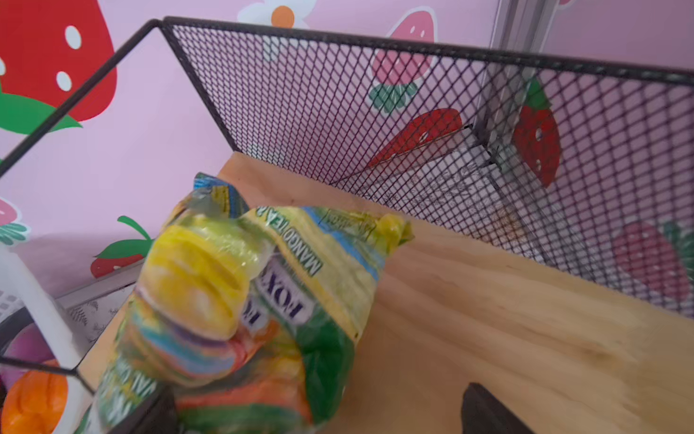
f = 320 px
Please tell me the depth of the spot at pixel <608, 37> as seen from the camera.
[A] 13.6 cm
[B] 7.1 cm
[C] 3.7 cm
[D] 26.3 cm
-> [D] 26.3 cm
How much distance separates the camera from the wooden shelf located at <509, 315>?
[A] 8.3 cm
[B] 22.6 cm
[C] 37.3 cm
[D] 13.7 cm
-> [D] 13.7 cm
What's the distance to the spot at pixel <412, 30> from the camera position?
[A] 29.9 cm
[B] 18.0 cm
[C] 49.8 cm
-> [A] 29.9 cm
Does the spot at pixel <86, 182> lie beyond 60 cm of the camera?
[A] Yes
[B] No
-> [B] No
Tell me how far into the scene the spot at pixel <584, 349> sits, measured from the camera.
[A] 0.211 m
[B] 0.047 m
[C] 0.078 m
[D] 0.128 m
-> [D] 0.128 m
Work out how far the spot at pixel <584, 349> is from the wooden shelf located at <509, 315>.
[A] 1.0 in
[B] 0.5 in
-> [A] 1.0 in
